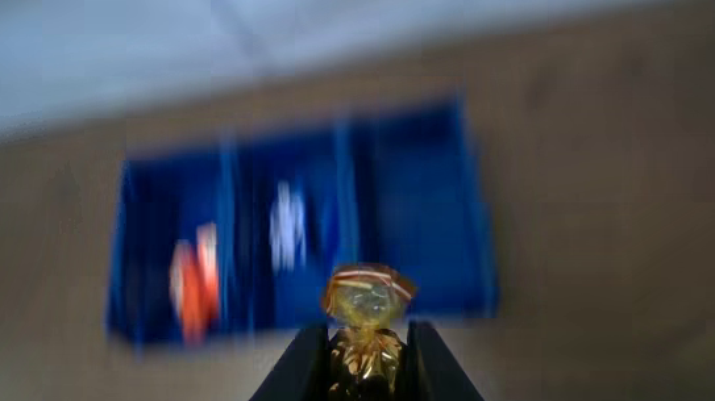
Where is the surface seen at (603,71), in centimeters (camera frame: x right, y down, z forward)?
(24.0, -12.6, 40.4)

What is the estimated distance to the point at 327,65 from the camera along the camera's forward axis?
462mm

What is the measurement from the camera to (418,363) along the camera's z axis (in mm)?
74

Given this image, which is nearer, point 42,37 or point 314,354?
point 314,354

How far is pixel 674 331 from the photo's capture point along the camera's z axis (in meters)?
0.323

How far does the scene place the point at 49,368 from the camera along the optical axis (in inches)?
16.55

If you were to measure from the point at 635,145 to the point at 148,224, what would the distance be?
1.432 ft

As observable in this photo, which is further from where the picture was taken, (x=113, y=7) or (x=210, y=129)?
(x=210, y=129)

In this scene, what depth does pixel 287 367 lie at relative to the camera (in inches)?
2.85

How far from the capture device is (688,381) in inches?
12.23

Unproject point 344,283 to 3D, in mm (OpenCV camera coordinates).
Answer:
(-3, 18, 92)

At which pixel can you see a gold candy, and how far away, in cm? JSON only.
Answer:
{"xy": [368, 304], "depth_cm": 8.9}

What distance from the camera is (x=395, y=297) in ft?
0.296

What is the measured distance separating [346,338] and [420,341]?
1.4 centimetres

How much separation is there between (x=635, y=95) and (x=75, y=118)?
23.80 inches

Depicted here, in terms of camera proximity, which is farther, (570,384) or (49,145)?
(49,145)

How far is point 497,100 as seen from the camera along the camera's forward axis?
0.417 meters

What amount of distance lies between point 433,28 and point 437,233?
0.201 m
